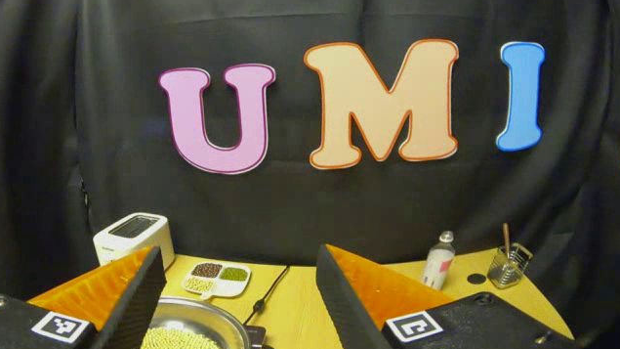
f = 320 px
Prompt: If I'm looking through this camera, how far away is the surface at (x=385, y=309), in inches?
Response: Approximately 4.1 in

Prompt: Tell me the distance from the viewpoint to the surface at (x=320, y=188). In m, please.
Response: Approximately 0.736 m

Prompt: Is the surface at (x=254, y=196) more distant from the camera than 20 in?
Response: Yes

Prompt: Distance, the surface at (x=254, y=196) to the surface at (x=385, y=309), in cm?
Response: Approximately 67.8 cm

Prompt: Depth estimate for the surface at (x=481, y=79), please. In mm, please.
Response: Approximately 621 mm

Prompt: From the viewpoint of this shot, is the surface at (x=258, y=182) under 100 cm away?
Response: Yes

